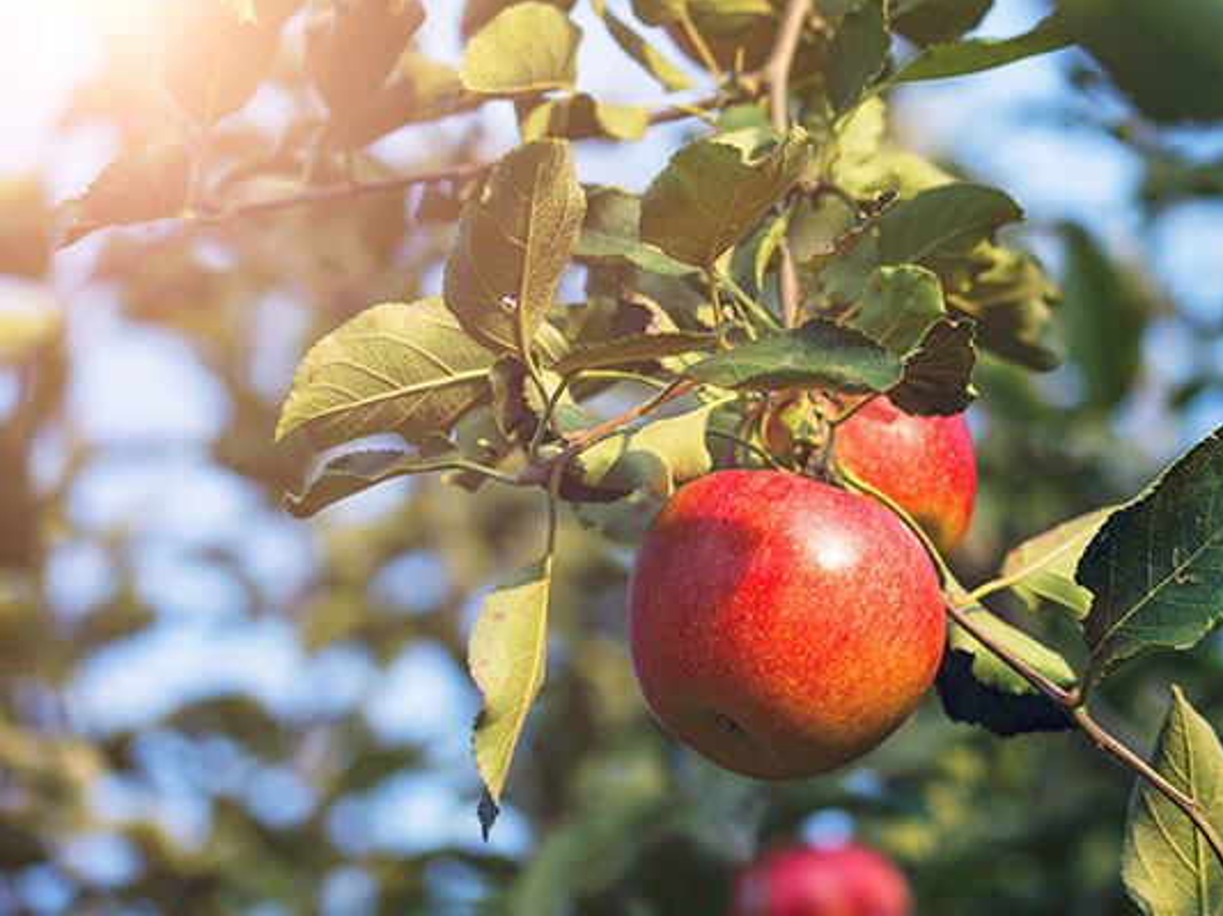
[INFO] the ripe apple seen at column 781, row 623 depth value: 45.4cm
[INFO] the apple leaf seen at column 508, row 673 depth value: 43.6cm
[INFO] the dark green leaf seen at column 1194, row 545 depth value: 44.4cm
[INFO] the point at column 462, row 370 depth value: 46.0cm
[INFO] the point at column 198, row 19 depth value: 52.2cm
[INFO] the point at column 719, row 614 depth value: 45.6cm
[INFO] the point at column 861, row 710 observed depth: 46.1cm
